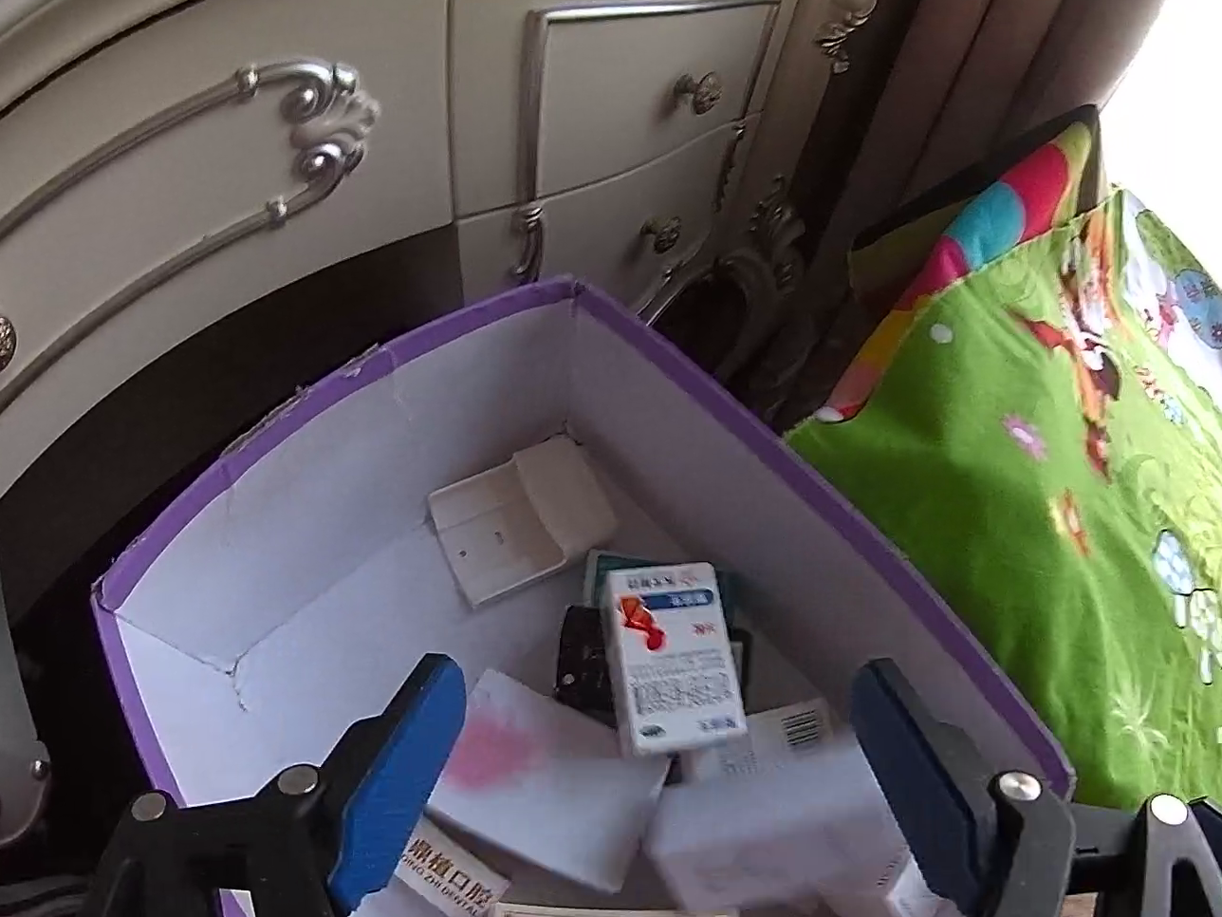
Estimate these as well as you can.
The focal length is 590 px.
[request] The gripper's maximum opening is 4.2in. Is the white medicine carton at x=668, y=633 too wide to go between the fingers?
[reply] nope
[request] In the displayed image, does the white medicine carton at x=668, y=633 lie down or up relative to the colourful cloth at x=1074, y=440?
[reply] down
[request] In the picture, would the white medicine carton at x=668, y=633 be moved right or left to get to the colourful cloth at x=1074, y=440?
[reply] right
